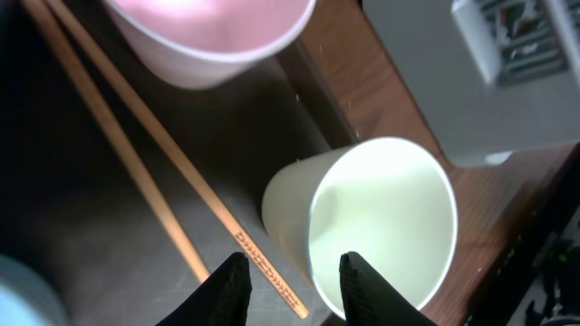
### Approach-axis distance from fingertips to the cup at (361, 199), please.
Approximately 3.3 in.

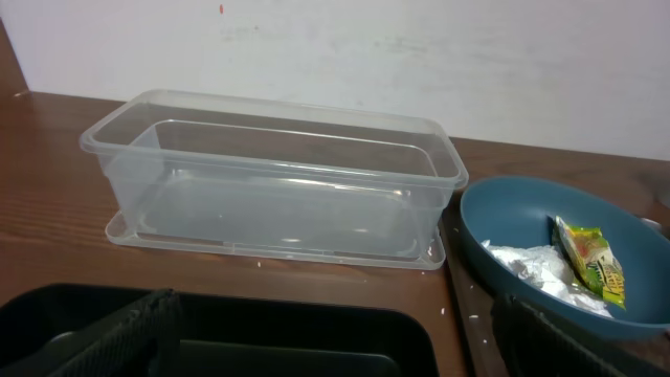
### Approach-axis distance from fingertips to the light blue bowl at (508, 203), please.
Approximately 11.3 in.

